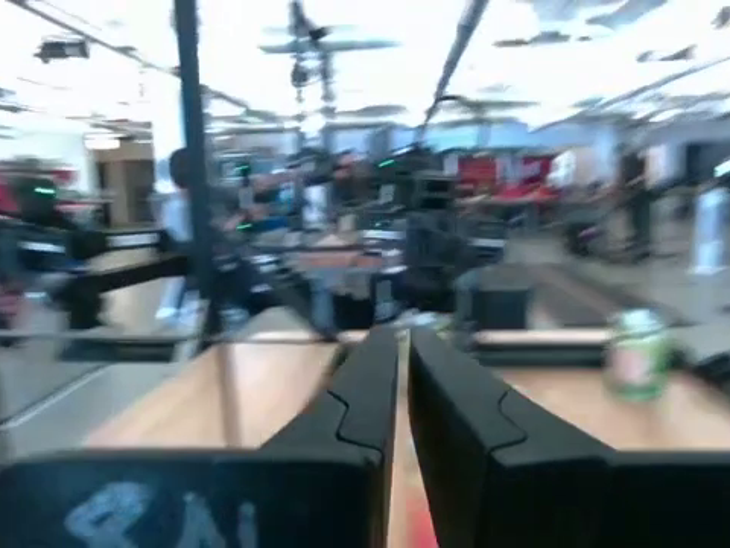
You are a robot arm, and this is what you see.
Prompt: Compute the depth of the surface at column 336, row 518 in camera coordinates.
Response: ~0.04 meters.

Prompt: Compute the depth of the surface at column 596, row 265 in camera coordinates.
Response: ~5.84 meters.

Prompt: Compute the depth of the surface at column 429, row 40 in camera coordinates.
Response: ~4.63 meters.

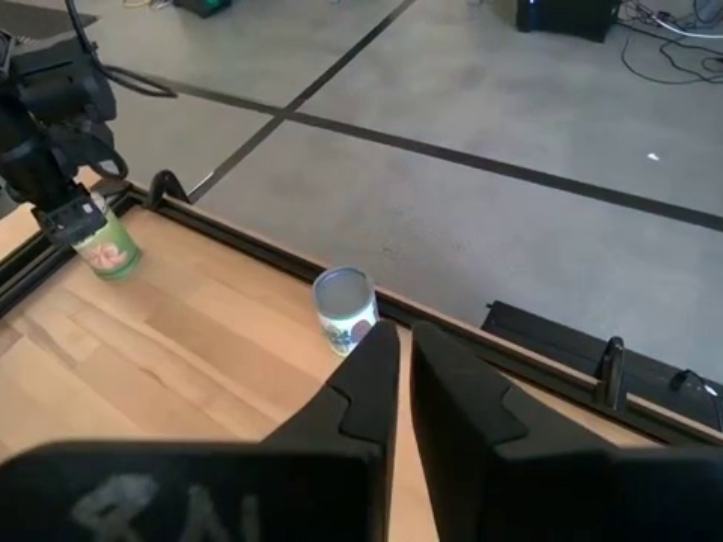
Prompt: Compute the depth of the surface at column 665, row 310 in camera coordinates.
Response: ~1.48 meters.

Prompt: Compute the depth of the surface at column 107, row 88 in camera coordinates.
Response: ~0.47 meters.

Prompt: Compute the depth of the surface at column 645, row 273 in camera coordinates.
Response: ~1.57 meters.

